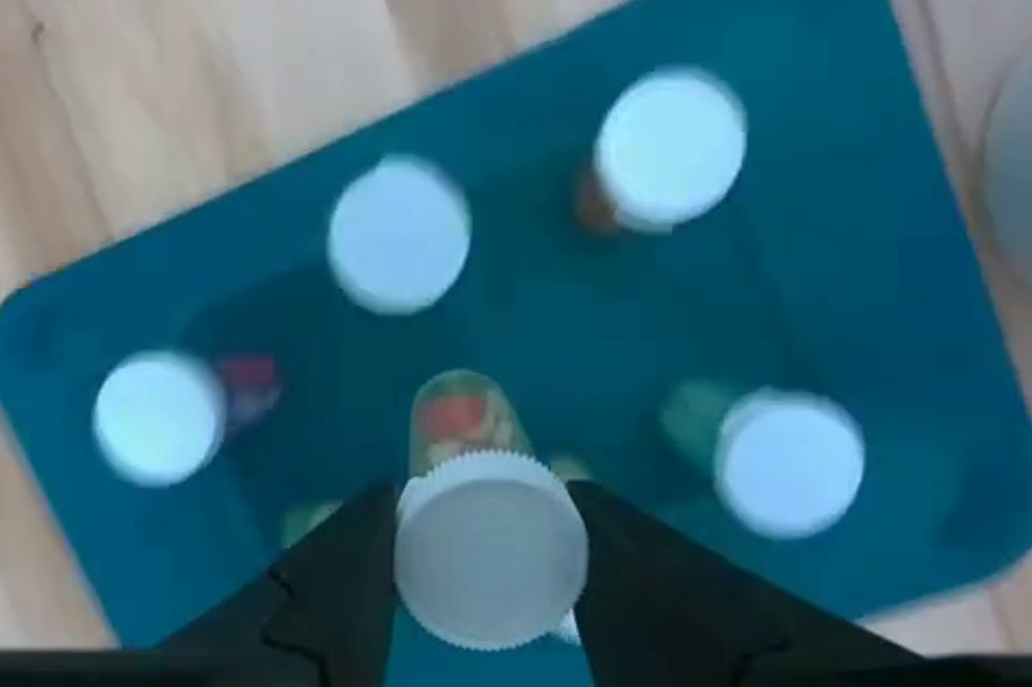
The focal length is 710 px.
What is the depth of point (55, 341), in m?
0.157
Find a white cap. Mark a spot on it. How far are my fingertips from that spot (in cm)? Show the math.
Where the fingertips would meet: pixel (484, 507), depth ≈ 10.9 cm
White cap: pixel (400, 222), depth ≈ 13.1 cm
Ahead = object depth − fingertip depth = 13.1 − 10.9 = 2.2 cm
Right of the fingertips ≈ -1.3 cm
Down from the fingertips ≈ -4.9 cm
Distance = √(ahead² + right² + down²) = √(2.2² + (-1.3)² + (-4.9)²) = 5.5 cm
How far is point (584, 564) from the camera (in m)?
0.092
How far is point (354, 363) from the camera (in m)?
0.204
